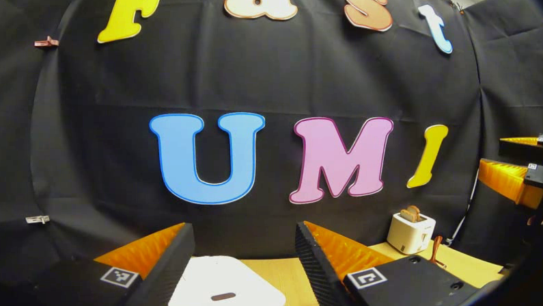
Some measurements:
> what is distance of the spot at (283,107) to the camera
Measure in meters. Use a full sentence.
The camera is separated from the spot at (283,107) by 0.609 m.
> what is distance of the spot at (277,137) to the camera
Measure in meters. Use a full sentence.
The camera is separated from the spot at (277,137) by 0.624 m.
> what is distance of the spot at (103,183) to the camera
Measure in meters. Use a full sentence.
The camera is separated from the spot at (103,183) by 0.580 m.
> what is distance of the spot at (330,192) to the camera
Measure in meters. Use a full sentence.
The camera is separated from the spot at (330,192) by 0.698 m.
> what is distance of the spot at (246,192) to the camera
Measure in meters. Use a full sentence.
The camera is separated from the spot at (246,192) by 0.649 m.
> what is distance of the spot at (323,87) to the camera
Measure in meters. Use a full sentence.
The camera is separated from the spot at (323,87) by 0.616 m.
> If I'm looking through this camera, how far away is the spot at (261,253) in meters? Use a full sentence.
The spot at (261,253) appears at a camera distance of 0.761 m.
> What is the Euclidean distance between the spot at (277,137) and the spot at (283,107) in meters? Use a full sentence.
distance from the spot at (277,137) to the spot at (283,107) is roughly 0.099 m
